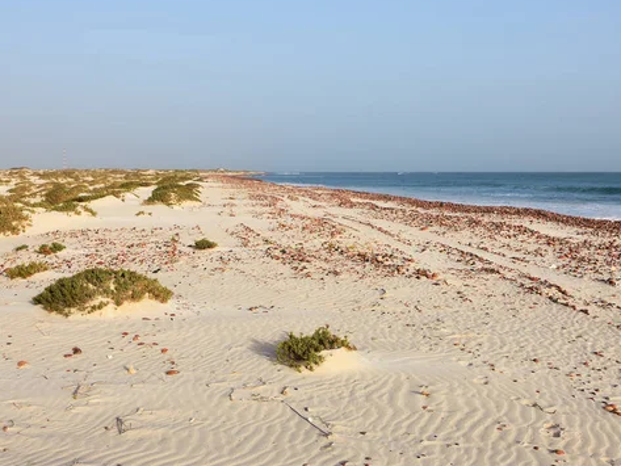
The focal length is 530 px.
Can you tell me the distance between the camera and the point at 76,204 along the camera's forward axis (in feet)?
86.8

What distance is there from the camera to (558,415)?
599cm

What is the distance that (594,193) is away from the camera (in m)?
60.4

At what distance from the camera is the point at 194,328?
9.27 meters

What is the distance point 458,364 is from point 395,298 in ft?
13.2

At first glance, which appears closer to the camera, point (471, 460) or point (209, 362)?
point (471, 460)

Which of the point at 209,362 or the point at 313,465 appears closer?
the point at 313,465

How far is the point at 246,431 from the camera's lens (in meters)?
5.64

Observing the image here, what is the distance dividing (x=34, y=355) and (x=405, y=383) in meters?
5.44

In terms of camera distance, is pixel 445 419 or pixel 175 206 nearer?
pixel 445 419

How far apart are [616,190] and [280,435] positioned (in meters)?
67.2

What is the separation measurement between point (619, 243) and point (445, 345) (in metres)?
15.2

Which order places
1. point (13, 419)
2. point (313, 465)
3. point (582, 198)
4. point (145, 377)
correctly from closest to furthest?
point (313, 465) → point (13, 419) → point (145, 377) → point (582, 198)

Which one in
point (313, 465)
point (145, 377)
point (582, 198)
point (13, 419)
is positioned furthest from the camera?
point (582, 198)

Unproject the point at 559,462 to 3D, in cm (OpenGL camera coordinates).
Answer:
(242, -223, -501)

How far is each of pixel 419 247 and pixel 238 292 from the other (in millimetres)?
8788

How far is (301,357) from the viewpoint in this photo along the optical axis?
7.47 meters

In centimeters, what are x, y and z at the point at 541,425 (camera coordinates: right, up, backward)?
(257, -215, -575)

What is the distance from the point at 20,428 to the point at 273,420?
2.64 metres

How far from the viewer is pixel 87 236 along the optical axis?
21139 millimetres

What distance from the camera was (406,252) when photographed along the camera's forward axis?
1775 cm

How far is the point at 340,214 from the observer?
31.5 meters

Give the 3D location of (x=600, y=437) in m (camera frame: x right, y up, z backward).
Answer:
(3.11, -2.19, -5.50)
